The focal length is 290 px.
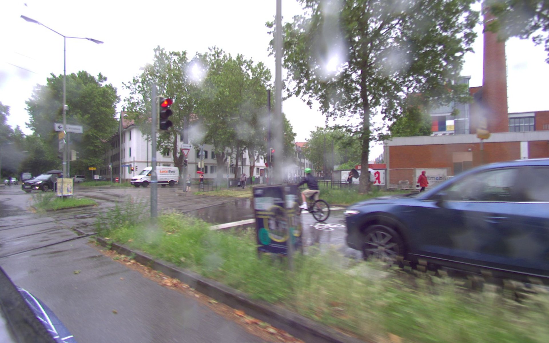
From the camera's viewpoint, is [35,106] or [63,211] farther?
[35,106]

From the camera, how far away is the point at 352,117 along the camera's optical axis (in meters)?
15.6

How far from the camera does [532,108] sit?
168 ft

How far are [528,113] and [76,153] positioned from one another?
84.7 metres

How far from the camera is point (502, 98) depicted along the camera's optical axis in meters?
45.9

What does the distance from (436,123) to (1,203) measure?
5527 cm

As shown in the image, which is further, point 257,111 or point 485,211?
point 257,111

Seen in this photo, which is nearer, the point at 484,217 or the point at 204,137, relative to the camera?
the point at 484,217

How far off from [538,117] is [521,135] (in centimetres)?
3728

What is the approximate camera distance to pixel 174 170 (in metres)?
37.6

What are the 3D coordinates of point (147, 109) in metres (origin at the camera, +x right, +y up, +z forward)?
(-16.35, 7.88, 37.91)

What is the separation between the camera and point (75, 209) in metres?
12.1

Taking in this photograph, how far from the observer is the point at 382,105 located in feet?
63.0

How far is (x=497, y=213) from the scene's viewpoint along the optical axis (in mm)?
3340

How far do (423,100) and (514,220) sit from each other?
57.4 feet

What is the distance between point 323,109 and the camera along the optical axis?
64.2ft

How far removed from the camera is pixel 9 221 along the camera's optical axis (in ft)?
28.7

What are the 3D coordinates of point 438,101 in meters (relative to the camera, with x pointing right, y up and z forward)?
(9.15, 3.64, 15.54)

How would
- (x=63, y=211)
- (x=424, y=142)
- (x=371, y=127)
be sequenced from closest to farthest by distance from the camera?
(x=63, y=211) < (x=371, y=127) < (x=424, y=142)

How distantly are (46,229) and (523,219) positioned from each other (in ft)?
32.6

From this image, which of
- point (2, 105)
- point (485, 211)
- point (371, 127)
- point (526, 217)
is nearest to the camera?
point (526, 217)

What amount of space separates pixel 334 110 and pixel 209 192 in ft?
36.6

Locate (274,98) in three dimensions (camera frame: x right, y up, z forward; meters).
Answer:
(0.05, 0.92, 3.71)
